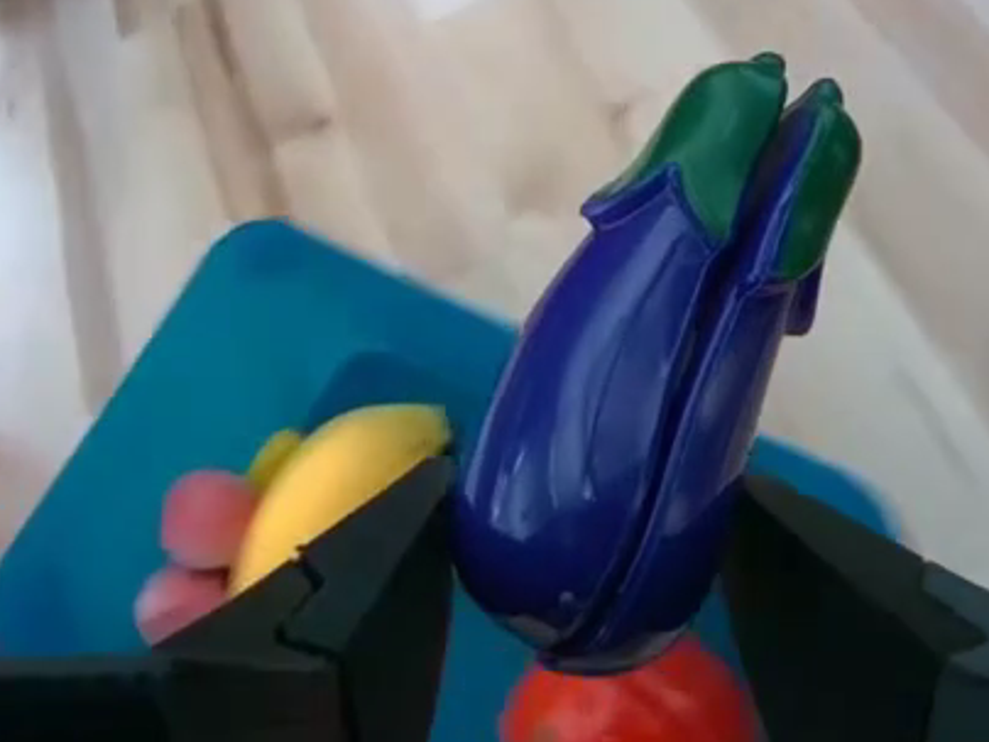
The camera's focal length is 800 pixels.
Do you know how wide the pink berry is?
Maybe 0.024 m.
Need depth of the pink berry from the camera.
Roughly 0.226 m from the viewpoint.
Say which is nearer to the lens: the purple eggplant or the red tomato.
Looks like the purple eggplant.
